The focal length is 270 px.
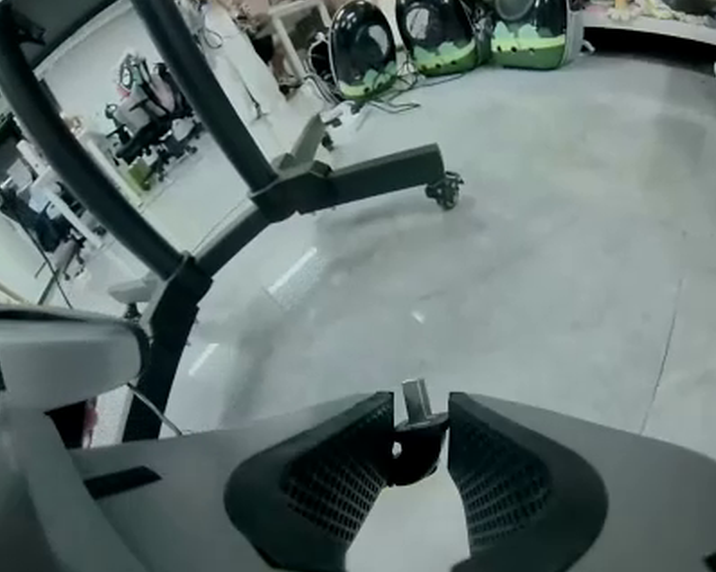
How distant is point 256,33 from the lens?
1.819m

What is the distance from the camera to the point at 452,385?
0.272 metres

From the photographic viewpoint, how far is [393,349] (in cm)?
32.8

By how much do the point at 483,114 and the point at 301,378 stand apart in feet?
2.455

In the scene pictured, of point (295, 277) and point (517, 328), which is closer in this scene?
point (517, 328)

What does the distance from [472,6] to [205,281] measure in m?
1.388

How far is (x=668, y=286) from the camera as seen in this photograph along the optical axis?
193 mm

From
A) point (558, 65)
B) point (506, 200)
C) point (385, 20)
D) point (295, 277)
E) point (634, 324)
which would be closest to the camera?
point (634, 324)

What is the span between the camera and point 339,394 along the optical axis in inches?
12.89

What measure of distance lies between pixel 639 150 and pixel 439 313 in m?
0.512

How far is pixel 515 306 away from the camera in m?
0.284

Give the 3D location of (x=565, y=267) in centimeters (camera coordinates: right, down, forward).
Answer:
(25.3, -1.9, 27.5)

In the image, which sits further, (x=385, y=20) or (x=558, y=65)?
(x=385, y=20)

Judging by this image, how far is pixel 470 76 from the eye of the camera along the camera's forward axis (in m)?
0.847

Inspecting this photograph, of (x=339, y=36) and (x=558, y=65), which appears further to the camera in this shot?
(x=339, y=36)

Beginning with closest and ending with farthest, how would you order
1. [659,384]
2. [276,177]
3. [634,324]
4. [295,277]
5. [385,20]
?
[659,384] < [634,324] < [276,177] < [295,277] < [385,20]

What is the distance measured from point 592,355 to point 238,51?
2.482 m

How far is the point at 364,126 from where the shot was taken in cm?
85.4

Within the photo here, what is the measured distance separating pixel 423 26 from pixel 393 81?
0.311m

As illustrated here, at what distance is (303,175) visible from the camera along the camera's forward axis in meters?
0.404

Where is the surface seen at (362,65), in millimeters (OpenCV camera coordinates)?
(-26, -887, 929)

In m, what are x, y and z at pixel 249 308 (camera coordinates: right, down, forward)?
(-0.195, 0.041, 0.499)

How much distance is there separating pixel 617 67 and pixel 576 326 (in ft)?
3.642
